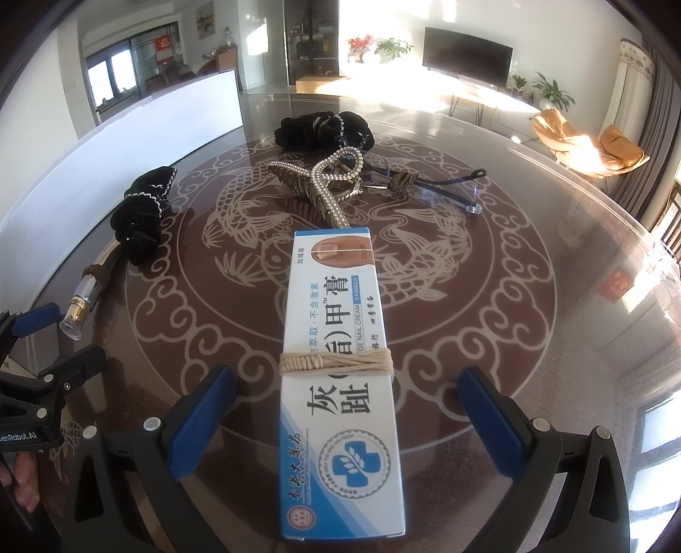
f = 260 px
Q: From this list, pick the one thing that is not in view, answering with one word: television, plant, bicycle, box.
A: Bicycle
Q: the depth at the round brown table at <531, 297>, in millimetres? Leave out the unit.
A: 139
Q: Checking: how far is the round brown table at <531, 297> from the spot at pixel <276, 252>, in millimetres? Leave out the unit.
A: 169
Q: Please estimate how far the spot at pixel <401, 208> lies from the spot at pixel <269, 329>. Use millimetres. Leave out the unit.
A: 130
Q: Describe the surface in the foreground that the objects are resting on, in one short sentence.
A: They are resting on a shiny brown round table with a decorative fish pattern.
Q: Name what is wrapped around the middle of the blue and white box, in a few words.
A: Tan rubber bands
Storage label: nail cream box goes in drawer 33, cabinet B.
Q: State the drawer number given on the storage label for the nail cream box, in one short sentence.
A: The nail cream box goes in drawer 33.
